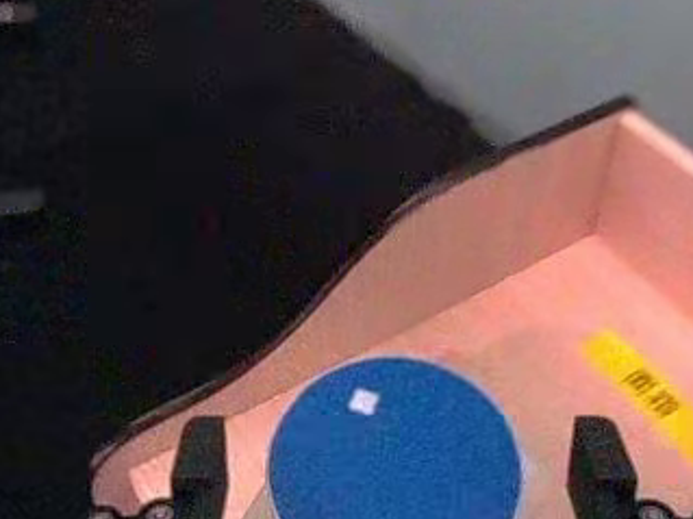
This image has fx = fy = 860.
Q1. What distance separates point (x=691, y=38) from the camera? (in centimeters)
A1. 32.8 centimeters

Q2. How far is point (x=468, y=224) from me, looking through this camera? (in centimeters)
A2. 25.6 centimeters

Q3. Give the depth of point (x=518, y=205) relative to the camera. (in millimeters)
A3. 264 millimeters

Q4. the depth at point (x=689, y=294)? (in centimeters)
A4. 26.7 centimeters

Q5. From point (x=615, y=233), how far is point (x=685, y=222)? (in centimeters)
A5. 3.5 centimeters

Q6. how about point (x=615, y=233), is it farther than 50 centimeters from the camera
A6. no

